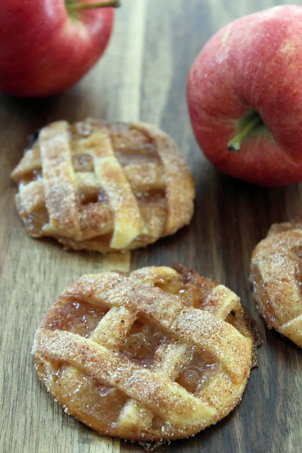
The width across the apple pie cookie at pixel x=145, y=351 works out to 7.9 centimeters.
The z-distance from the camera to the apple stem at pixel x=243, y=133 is 27.6 centimeters.
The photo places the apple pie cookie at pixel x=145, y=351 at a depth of 25.1 centimeters.
